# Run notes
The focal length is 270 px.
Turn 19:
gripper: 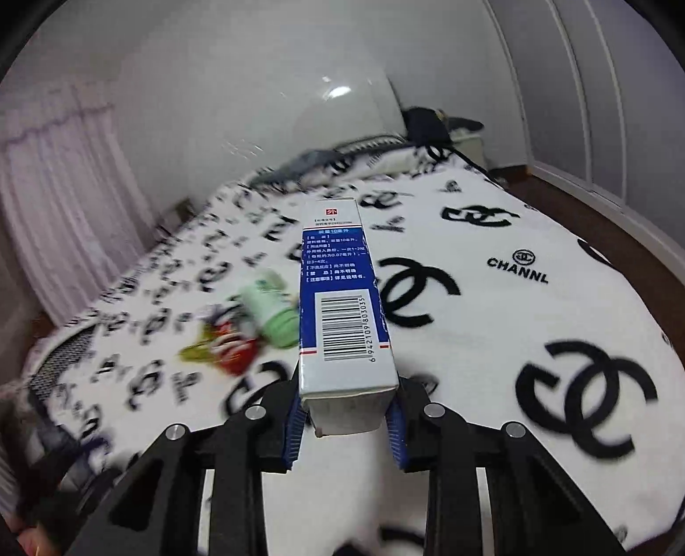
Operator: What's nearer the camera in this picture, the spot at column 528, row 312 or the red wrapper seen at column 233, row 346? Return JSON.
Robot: {"result": "spot at column 528, row 312"}
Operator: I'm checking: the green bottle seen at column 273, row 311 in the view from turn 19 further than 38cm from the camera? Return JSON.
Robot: {"result": false}
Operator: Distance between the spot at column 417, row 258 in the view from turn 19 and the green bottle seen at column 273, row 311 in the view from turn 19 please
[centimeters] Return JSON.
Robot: {"result_cm": 18.0}
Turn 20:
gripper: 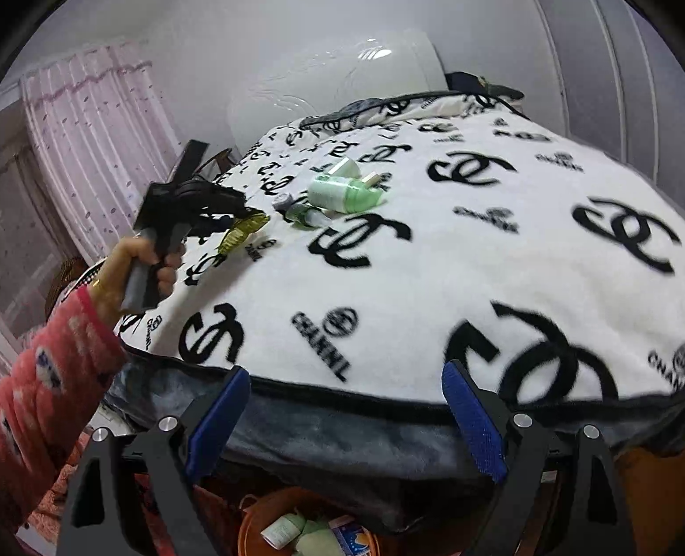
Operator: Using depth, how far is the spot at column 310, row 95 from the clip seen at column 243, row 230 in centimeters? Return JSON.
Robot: {"result_cm": 196.6}
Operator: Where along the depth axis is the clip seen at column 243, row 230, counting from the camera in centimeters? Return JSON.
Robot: {"result_cm": 35.3}
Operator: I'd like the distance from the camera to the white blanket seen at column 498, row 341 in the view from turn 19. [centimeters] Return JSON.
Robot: {"result_cm": 19.0}
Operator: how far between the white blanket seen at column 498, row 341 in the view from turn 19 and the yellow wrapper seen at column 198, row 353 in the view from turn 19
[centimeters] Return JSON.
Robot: {"result_cm": 37.4}
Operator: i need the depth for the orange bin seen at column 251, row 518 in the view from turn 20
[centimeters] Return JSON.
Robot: {"result_cm": 30.2}
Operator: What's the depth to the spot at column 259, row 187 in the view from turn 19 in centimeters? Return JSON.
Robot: {"result_cm": 103.1}
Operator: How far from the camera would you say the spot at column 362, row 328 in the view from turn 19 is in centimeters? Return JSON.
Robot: {"result_cm": 9.3}
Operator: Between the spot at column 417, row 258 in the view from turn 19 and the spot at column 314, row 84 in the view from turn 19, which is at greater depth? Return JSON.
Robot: {"result": "spot at column 314, row 84 in the view from turn 19"}
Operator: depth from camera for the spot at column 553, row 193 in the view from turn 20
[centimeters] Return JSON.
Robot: {"result_cm": 20.4}
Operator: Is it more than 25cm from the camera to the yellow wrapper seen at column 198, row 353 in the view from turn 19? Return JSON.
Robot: {"result": true}
